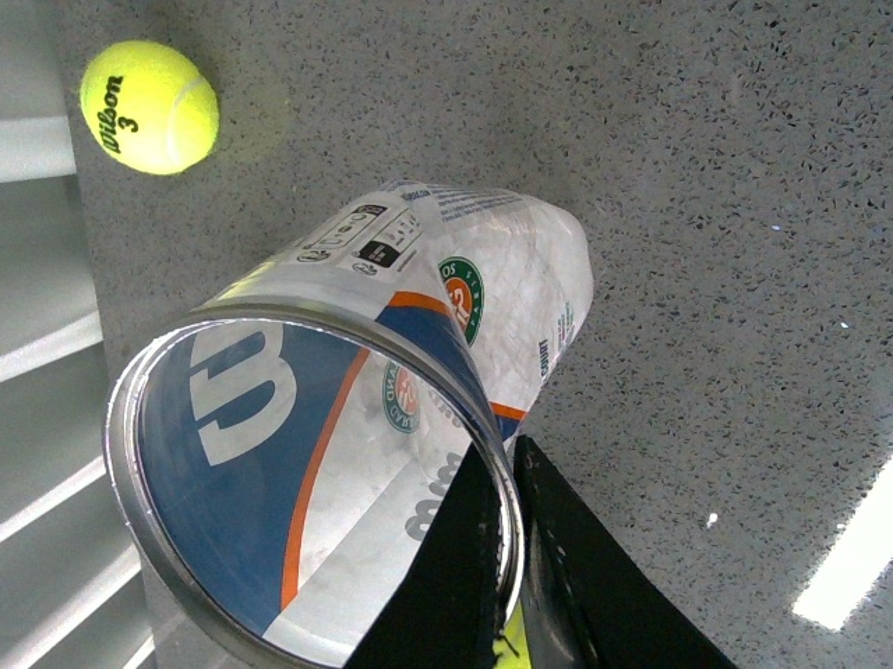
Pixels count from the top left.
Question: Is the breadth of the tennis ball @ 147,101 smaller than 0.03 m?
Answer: no

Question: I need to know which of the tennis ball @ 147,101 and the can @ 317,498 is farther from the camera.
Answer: tennis ball

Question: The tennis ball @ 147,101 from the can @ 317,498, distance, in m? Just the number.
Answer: 0.267

